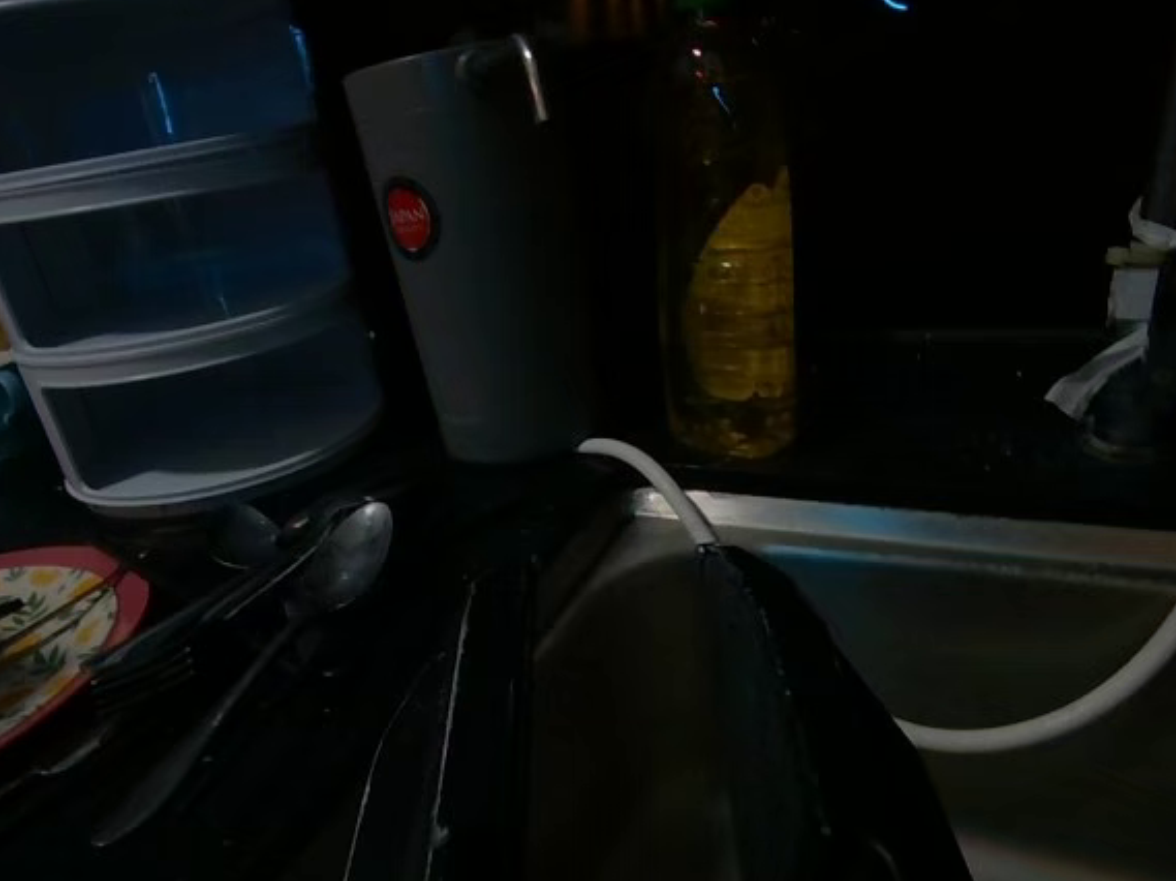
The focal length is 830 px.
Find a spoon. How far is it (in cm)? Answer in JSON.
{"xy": [350, 557], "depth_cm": 39.4}
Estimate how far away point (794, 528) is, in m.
0.437
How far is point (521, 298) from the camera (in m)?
0.459
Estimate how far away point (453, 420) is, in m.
0.504
